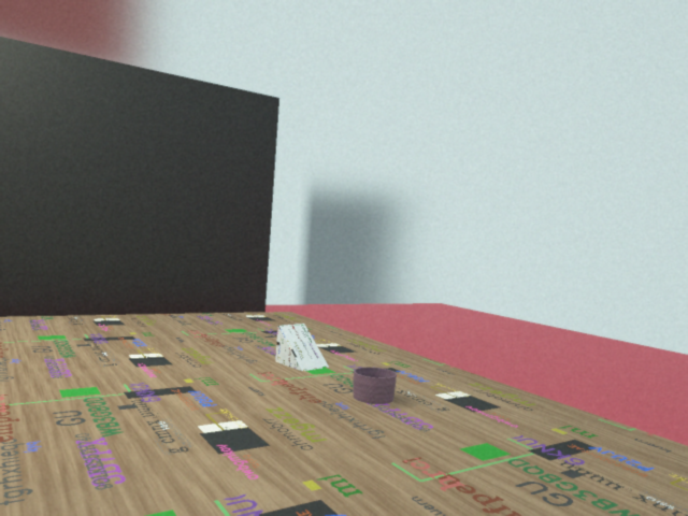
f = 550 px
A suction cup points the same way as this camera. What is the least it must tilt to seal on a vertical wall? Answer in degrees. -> 2°
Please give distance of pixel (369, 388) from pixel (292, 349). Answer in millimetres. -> 145 millimetres
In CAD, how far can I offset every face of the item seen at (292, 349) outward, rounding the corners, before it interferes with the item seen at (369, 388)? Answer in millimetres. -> 92 millimetres
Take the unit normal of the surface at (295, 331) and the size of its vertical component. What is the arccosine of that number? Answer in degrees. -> 41°
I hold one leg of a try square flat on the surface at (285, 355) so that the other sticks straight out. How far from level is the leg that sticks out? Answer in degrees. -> 0°
